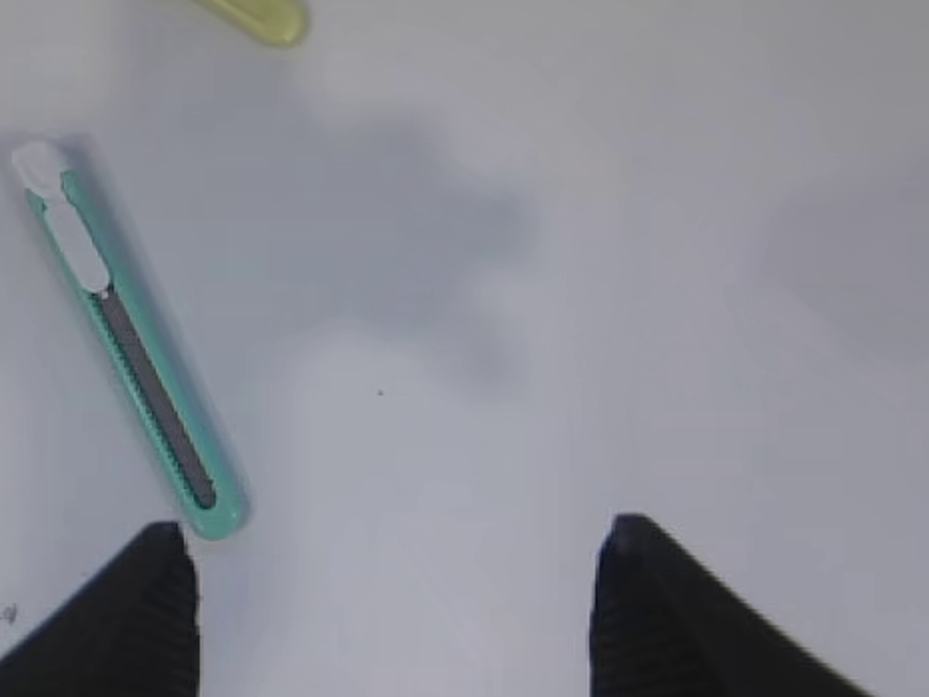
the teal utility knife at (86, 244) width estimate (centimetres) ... 1.6
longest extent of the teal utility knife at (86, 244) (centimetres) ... 12.8
